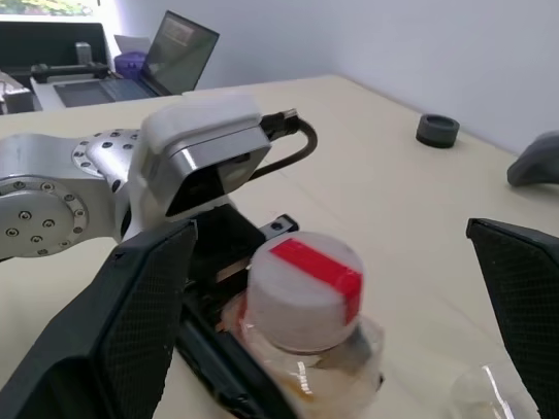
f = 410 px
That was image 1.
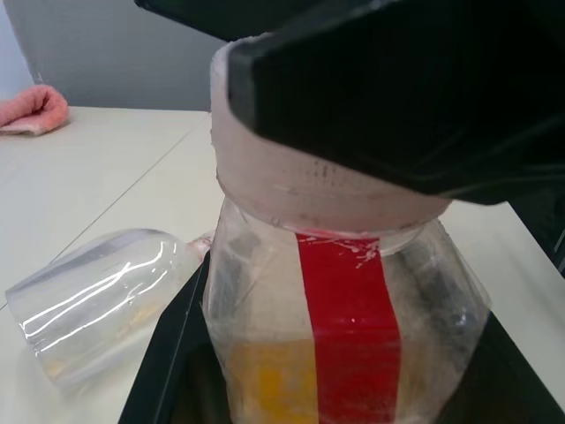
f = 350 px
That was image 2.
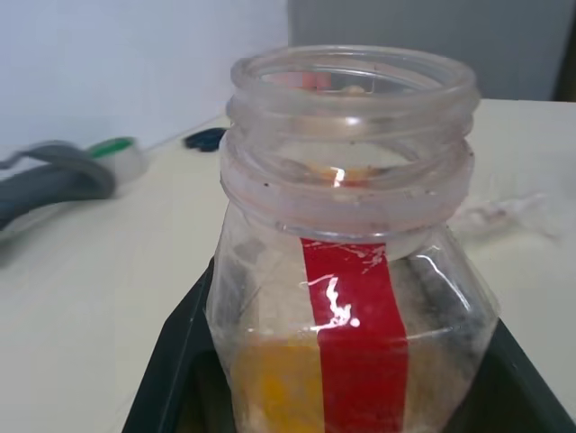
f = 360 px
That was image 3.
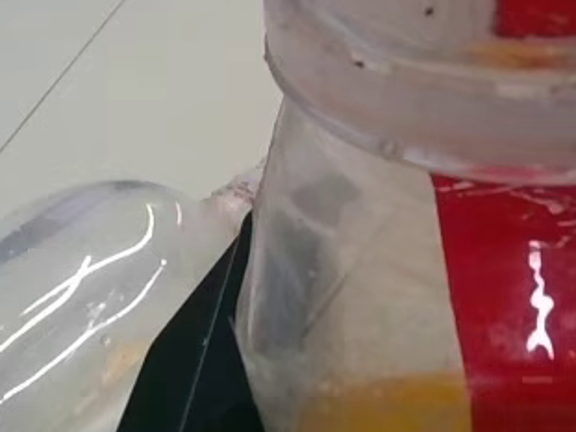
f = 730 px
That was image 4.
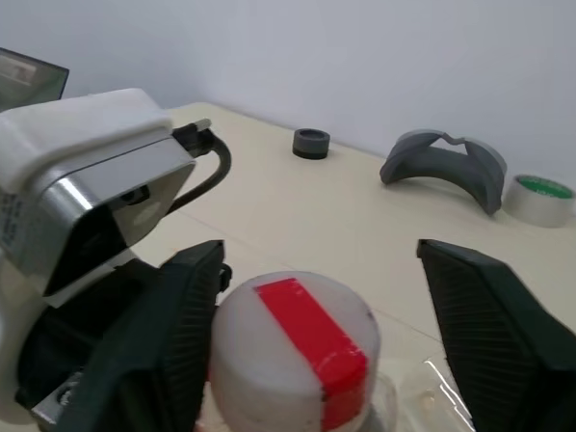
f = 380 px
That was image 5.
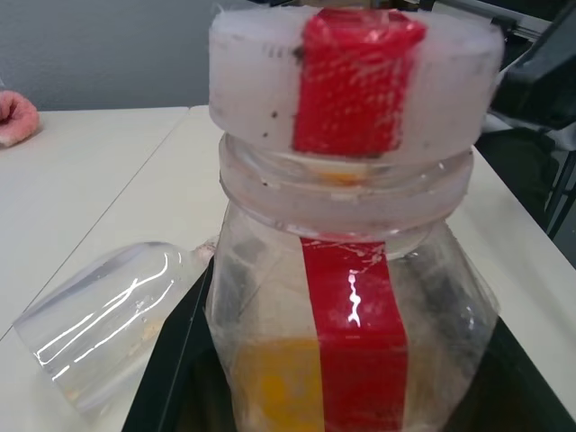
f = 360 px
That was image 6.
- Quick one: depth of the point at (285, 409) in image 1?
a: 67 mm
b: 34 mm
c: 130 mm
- c
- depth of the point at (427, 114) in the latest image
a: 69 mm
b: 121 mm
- a
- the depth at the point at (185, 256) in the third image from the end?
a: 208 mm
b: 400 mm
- a
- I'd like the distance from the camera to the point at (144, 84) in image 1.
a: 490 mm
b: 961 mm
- b
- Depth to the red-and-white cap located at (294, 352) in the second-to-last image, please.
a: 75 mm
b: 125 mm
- a
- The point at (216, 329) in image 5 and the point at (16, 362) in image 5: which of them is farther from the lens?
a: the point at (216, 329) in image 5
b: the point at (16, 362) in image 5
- b
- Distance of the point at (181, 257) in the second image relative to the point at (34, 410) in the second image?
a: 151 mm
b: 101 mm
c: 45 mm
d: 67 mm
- b
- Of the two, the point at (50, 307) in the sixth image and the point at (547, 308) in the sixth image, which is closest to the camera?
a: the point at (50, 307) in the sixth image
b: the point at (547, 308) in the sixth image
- a
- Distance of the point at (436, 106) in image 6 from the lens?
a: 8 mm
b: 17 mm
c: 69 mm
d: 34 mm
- c
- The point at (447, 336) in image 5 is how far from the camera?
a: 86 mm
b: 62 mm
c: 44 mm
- a
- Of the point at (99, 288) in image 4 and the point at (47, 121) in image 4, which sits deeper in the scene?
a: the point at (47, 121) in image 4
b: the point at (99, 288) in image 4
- a
